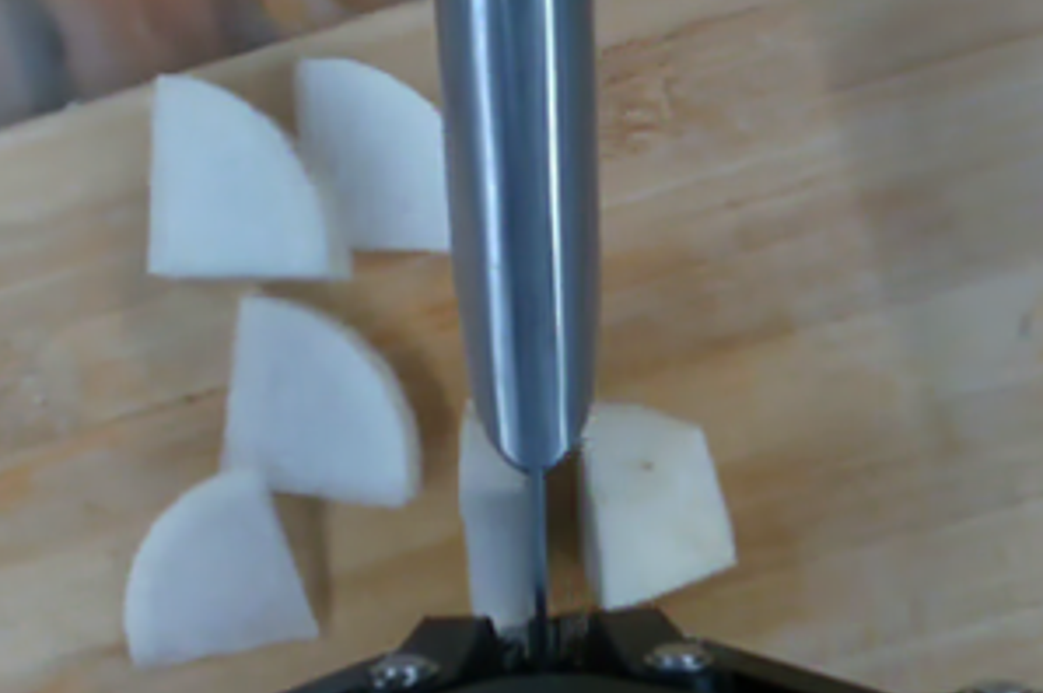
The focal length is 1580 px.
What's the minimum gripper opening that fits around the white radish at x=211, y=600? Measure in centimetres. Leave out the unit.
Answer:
3.2
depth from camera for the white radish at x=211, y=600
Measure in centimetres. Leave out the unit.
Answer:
29.9
